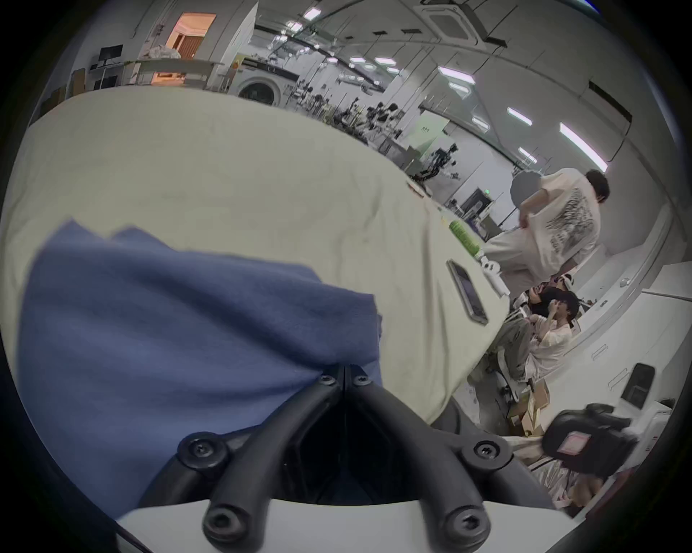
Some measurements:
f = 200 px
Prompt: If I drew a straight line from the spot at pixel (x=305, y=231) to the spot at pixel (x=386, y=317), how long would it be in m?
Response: 0.126 m

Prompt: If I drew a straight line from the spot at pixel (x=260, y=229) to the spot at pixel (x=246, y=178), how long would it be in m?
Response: 0.099 m

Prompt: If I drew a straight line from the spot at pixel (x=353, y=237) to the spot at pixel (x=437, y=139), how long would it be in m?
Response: 5.678 m

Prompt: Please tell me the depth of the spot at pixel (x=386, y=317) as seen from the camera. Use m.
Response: 0.206 m

